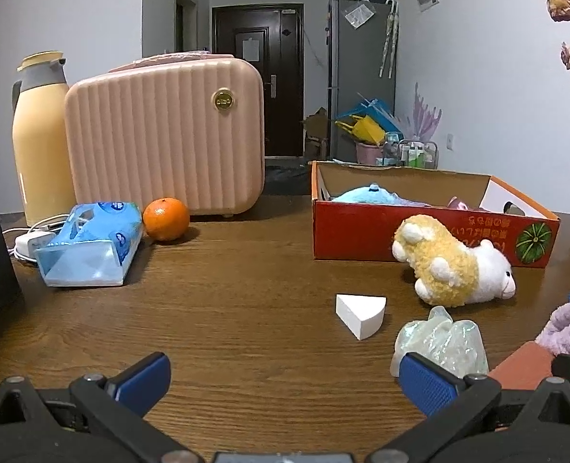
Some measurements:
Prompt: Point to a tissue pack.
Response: (90, 244)

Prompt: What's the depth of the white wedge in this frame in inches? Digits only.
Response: 11

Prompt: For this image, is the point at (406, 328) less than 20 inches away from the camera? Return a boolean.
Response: true

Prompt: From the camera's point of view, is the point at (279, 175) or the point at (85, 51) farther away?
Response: point at (85, 51)

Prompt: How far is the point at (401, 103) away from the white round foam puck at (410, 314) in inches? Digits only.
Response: not in this picture

